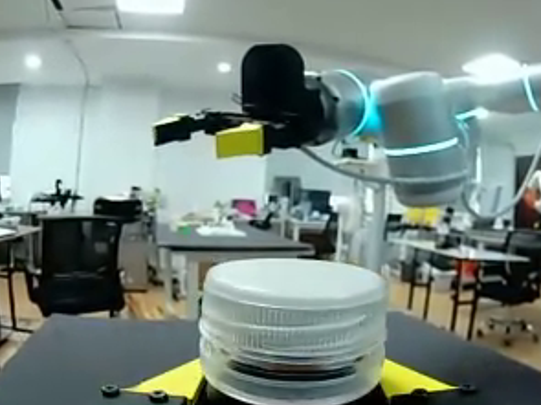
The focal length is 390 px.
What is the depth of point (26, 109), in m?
3.231
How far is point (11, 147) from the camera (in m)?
3.183
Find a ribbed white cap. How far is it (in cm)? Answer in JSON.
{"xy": [290, 334], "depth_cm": 7.0}
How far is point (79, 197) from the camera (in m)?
3.219
